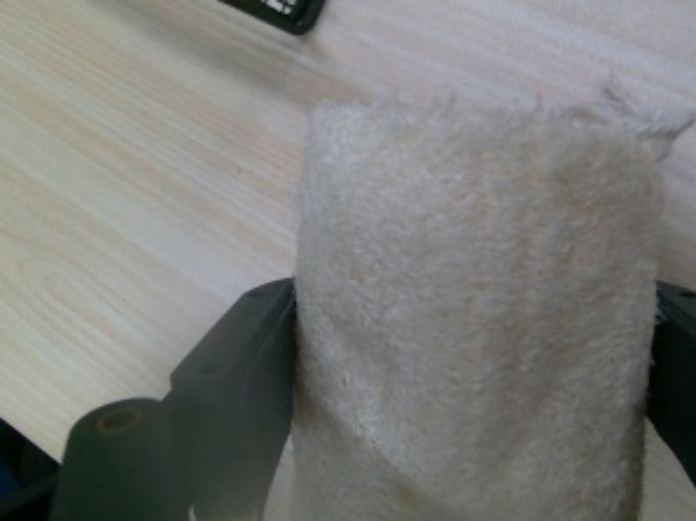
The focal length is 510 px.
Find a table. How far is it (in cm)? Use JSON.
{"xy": [101, 176], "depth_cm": 17.6}
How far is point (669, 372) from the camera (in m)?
0.082
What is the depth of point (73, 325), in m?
0.194
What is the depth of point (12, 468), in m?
0.304
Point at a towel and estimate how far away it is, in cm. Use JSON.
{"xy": [475, 339], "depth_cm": 7.0}
